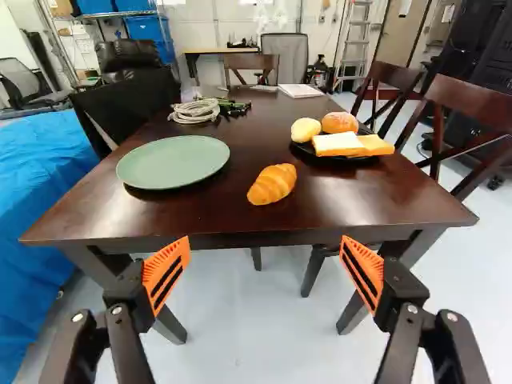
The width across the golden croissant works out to 69 millimeters.
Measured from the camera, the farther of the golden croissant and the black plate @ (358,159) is the black plate.
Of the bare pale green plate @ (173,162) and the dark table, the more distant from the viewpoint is the bare pale green plate.
